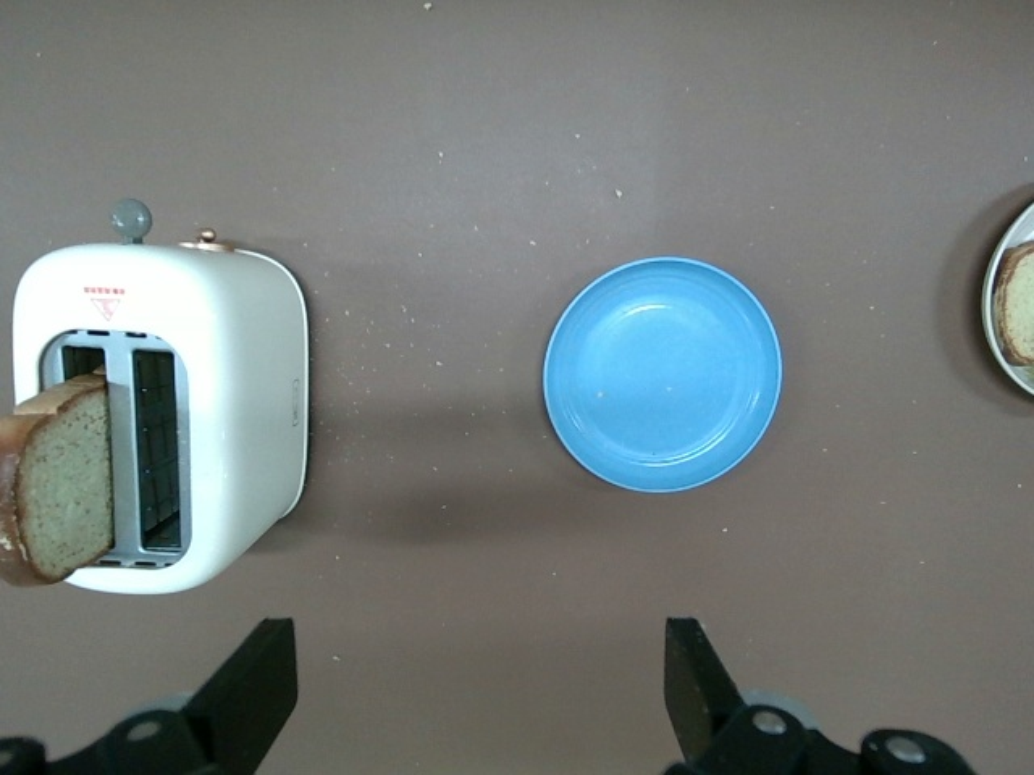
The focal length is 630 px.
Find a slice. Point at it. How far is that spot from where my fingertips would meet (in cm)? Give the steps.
Where the fingertips would meet: at (483, 631), depth ≈ 16.4 cm
Slice: at (55, 439), depth ≈ 33.7 cm
Forward = object depth - fingertip depth = 33.7 - 16.4 = 17.3 cm
Right of the fingertips ≈ -24.3 cm
Down from the fingertips ≈ -3.8 cm
Total distance = √(forward² + right² + down²) = √(17.3² + (-24.3)² + (-3.8)²) = 30.1 cm
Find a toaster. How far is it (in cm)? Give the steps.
Position in the image: (196, 326)
Opposite edges: (160, 246), (160, 591)
Apparent size = 591 - 246 = 345 px
True size ≈ 21.7 cm
Depth = focal length · true size / apparent size = 630 · 21.7 / 345 = 39.6 cm
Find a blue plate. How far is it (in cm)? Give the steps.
Position in the image: (663, 375)
Opposite edges: (577, 459), (747, 289)
Apparent size = √((747 - 577)² + (459 - 289)²) = 240 px
True size ≈ 19.9 cm
Depth = focal length · true size / apparent size = 630 · 19.9 / 240 = 52.2 cm
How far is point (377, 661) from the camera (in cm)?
58.7
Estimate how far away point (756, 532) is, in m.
0.572
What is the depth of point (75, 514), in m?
0.358
